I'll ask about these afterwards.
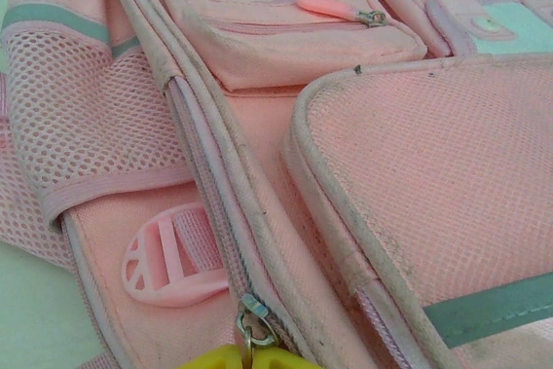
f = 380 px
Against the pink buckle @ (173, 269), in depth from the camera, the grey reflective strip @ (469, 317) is closer.
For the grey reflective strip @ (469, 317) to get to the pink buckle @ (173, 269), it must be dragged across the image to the left.
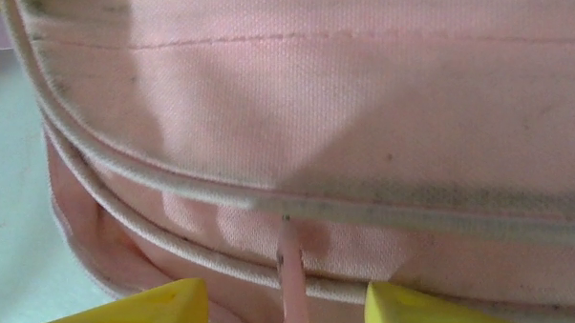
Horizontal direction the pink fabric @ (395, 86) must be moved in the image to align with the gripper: left.
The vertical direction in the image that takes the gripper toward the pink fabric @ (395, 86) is up.
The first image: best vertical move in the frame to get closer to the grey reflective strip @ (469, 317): up
